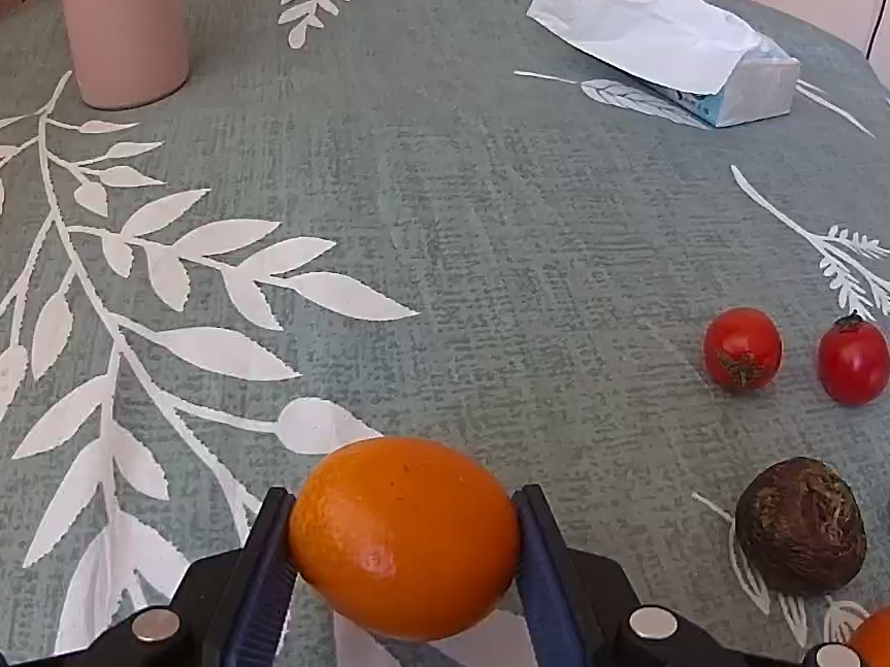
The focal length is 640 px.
Q: how wide is the orange at (401, 528), more than 5cm?
A: no
Q: Looking at this photo, what's the depth of the tissue box at (762, 81)? A rough figure will do. Use a full sentence.
A: As far as I can tell, the tissue box at (762, 81) is 30cm from the camera.
Q: Find the real distance, not the image one, between the orange at (401, 528) and the tissue box at (762, 81). A rough figure will do. Use a full sentence.
A: Measured in 3D, the distance from the orange at (401, 528) to the tissue box at (762, 81) is 34cm.
Q: Give the depth of the orange at (401, 528) relative to the camera. A rough figure will do. Use a full sentence.
A: The depth of the orange at (401, 528) is 10cm.
